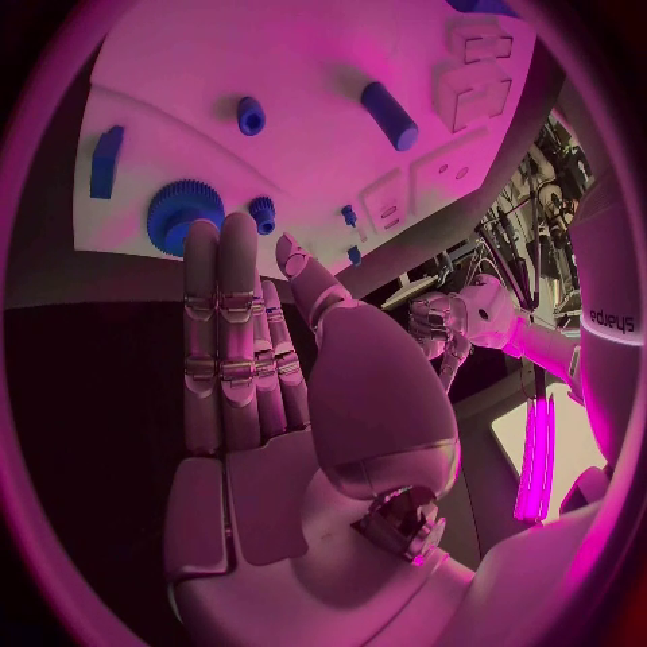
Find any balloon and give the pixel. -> I'd need a view that shows the balloon, and this one doesn't.
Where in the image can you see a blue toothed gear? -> (183, 217)
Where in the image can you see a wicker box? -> I'd need a view that shows the wicker box, and this one doesn't.
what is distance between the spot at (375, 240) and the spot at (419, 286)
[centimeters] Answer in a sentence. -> My estimate is 139.7 cm.
